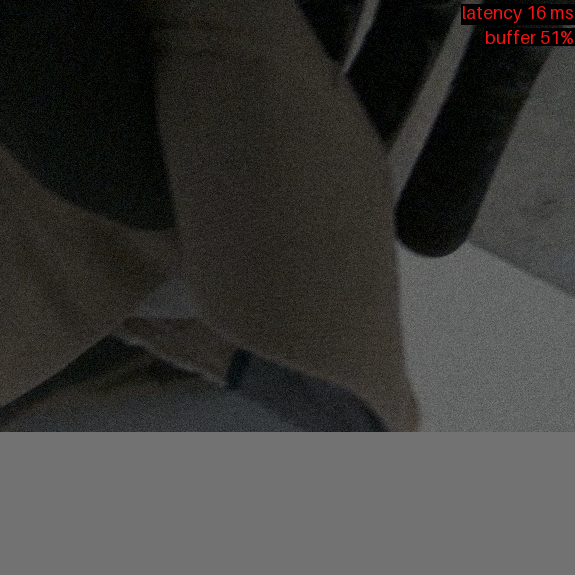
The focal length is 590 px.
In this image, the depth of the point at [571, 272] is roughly sixty-four centimetres.
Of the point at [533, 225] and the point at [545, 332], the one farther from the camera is the point at [533, 225].
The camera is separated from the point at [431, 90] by sixty-six centimetres.
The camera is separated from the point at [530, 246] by sixty-five centimetres.
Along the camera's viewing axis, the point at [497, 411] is forty-two centimetres out.
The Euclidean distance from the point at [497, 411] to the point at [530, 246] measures twenty-eight centimetres.
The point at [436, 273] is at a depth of fifty-six centimetres.
